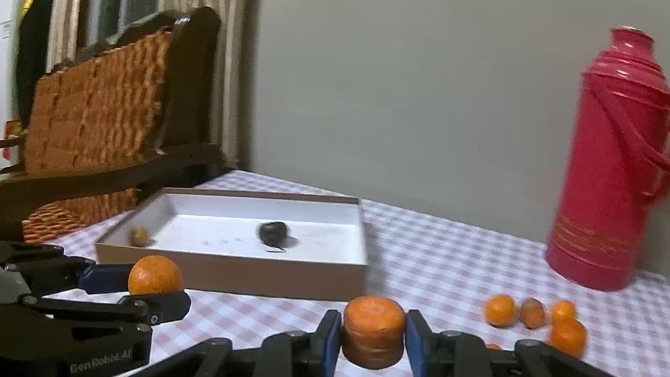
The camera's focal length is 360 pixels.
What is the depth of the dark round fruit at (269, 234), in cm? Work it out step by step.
True span: about 4.1 cm
Edge pixels: (258, 234), (288, 234)
Apparent span = 288 - 258 = 30 px
Distance = focal length * true span / apparent span = 360 * 4.1 / 30 = 49.2 cm
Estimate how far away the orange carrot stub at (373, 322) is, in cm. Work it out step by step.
True span: about 2.9 cm
Edge pixels: (370, 369), (375, 296)
Apparent span = sqrt((375 - 370)^2 + (369 - 296)^2) = 73 px
Distance = focal length * true span / apparent span = 360 * 2.9 / 73 = 14.3 cm
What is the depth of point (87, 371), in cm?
9.9
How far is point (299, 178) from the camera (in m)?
0.80
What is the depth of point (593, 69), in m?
0.39
